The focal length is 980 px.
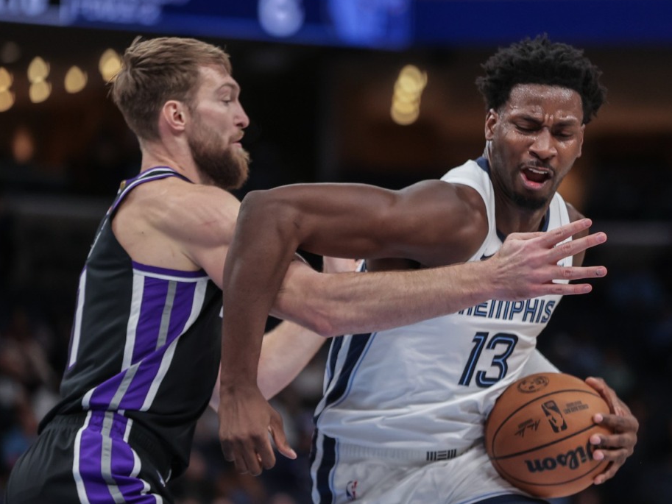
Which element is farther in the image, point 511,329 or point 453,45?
point 453,45

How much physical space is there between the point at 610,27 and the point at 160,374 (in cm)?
939

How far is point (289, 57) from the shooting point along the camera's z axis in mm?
14752

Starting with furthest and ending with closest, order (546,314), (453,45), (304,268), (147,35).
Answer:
(453,45)
(147,35)
(546,314)
(304,268)

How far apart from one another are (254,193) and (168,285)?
1.53 ft

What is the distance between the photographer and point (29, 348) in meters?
10.4

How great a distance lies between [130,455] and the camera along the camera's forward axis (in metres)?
3.04

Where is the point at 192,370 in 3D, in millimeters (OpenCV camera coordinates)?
(-473, 391, 3235)

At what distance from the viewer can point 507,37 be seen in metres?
11.7

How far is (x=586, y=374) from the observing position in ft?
38.0

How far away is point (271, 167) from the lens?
45.9 ft

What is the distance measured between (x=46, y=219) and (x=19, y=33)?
2.54 m

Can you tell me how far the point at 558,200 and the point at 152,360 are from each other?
1.64 metres

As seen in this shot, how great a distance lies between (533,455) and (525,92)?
125 cm

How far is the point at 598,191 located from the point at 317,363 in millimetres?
6120

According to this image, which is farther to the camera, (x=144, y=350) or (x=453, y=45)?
(x=453, y=45)

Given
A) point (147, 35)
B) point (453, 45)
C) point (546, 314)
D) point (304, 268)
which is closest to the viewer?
point (304, 268)

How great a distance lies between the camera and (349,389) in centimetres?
358

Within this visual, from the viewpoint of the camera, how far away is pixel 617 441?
3429 mm

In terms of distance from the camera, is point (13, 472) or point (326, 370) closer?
point (13, 472)

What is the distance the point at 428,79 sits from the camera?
16.2 m

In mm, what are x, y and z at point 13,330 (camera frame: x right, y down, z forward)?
(-3444, 841, 10491)

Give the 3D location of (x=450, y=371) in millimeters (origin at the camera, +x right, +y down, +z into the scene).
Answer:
(402, 420, 3437)
